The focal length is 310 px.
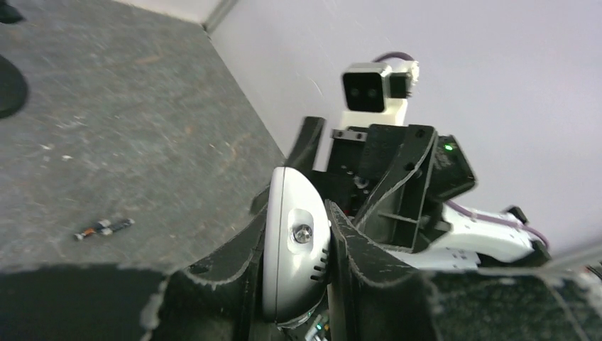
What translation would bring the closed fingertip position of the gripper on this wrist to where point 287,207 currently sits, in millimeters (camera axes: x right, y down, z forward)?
(-3, -9, -59)

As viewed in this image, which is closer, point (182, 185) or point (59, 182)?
point (59, 182)

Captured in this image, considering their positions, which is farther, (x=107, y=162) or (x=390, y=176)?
(x=107, y=162)

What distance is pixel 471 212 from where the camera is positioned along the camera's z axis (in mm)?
427

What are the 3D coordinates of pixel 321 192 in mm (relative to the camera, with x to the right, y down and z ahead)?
(15, 20, 281)

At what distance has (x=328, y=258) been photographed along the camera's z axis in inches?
3.77

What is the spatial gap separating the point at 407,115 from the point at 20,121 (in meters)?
0.724

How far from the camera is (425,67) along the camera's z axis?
715mm

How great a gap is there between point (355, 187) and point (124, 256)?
329mm

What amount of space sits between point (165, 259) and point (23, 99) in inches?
11.08

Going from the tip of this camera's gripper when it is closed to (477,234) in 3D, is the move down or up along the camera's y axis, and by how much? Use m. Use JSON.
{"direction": "down", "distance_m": 0.068}

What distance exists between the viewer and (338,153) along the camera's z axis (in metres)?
0.303

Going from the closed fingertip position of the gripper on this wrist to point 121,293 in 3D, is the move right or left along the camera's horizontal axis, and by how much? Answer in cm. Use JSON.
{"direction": "left", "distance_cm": 1.7}

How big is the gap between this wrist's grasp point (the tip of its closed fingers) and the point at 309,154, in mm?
134

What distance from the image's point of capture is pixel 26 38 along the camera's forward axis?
1.504 feet

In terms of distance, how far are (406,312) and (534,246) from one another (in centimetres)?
53.3

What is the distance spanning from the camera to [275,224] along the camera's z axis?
0.091 meters

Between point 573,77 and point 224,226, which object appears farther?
point 573,77

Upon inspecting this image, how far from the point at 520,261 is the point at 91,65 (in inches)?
30.17

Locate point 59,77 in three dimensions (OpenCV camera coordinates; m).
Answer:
(-0.379, -0.144, 0.465)

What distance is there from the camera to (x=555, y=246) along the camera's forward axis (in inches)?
26.88

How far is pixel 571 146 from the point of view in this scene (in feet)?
2.085

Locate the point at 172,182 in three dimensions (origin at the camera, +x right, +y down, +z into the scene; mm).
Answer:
(-229, 21, 522)

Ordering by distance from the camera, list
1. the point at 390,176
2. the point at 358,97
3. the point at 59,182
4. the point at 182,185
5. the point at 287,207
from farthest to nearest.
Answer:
the point at 182,185
the point at 59,182
the point at 358,97
the point at 390,176
the point at 287,207

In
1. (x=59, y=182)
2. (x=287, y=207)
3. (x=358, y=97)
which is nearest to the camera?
(x=287, y=207)

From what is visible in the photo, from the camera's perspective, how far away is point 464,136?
71.2 centimetres

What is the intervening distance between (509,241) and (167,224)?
0.509 metres
